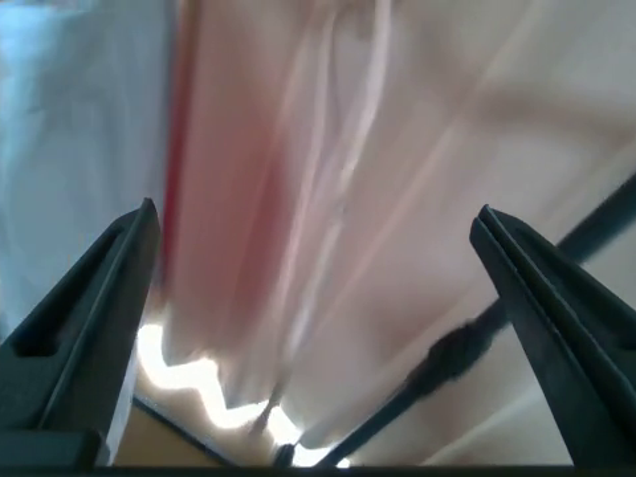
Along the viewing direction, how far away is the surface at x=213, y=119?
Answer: Roughly 18.9 in from the viewpoint.
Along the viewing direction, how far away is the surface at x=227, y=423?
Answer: Roughly 38.6 in from the viewpoint.
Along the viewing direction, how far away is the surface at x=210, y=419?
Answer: Roughly 38.4 in from the viewpoint.
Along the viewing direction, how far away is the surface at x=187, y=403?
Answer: Roughly 38.4 in from the viewpoint.
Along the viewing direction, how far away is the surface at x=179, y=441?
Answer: Roughly 36.3 in from the viewpoint.
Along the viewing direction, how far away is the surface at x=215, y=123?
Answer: Roughly 19.0 in from the viewpoint.
